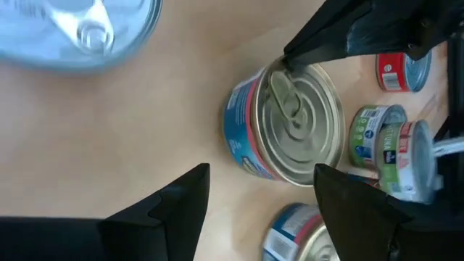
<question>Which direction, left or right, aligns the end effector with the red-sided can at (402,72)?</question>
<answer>Right.</answer>
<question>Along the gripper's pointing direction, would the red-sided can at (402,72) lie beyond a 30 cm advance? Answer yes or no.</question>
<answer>No.</answer>
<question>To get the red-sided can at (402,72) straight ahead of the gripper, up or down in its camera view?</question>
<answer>Up.</answer>
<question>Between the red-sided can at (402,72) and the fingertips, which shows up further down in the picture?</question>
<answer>The fingertips.</answer>
